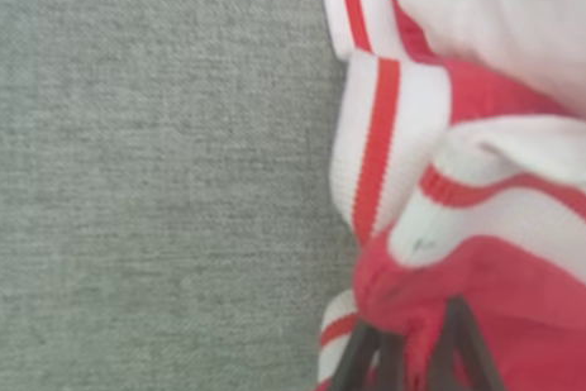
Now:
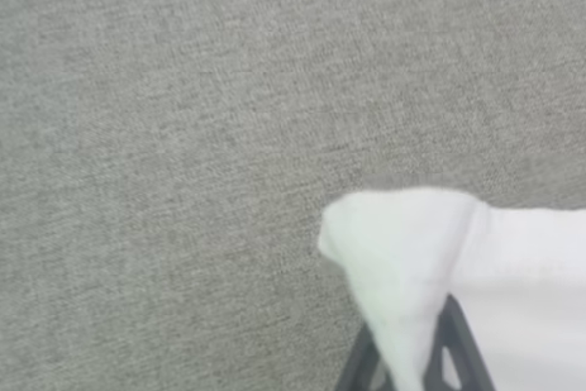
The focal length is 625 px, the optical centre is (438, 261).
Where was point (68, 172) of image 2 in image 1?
out of view
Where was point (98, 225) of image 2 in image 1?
out of view
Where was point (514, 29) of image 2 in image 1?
out of view
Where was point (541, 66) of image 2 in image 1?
out of view
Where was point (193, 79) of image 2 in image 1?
out of view
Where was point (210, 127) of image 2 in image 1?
out of view
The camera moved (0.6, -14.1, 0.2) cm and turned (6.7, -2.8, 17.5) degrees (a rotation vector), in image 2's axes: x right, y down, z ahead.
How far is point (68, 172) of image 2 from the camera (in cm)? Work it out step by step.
Match in image 1: out of view, so can't triangulate
Depth ≈ 18.0 cm
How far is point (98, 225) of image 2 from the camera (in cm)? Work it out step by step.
Match in image 1: out of view, so can't triangulate
Depth ≈ 17.5 cm
